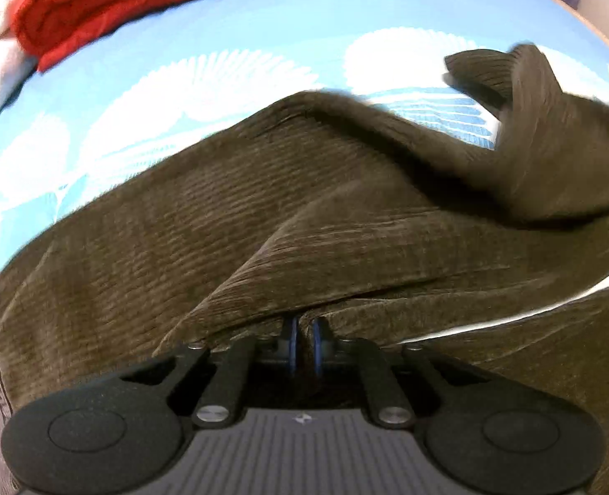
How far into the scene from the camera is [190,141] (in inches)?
9.66

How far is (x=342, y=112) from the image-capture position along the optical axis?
0.649ft

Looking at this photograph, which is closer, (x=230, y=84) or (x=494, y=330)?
(x=494, y=330)

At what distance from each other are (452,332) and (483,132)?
189 millimetres

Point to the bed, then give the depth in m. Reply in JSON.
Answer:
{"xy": [272, 26], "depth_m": 0.340}

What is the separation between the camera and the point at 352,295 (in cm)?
14.9

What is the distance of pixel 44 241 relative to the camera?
0.187m

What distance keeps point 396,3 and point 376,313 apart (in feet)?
1.644

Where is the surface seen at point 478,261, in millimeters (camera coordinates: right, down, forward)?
(105, 8, 166)

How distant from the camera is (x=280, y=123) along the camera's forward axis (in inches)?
8.24

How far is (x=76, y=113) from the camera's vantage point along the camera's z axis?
299 mm

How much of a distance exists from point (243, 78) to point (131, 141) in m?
0.130

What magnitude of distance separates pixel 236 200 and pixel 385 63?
233 millimetres

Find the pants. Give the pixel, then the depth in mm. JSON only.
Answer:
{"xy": [215, 220], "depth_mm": 182}

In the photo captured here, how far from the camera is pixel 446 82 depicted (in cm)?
26.5

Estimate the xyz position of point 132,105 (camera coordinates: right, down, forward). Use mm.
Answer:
(-195, -161, 284)

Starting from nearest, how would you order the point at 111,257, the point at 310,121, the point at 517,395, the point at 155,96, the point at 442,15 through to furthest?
the point at 517,395 → the point at 111,257 → the point at 310,121 → the point at 155,96 → the point at 442,15

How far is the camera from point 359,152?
196mm

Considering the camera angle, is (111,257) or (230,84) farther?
(230,84)
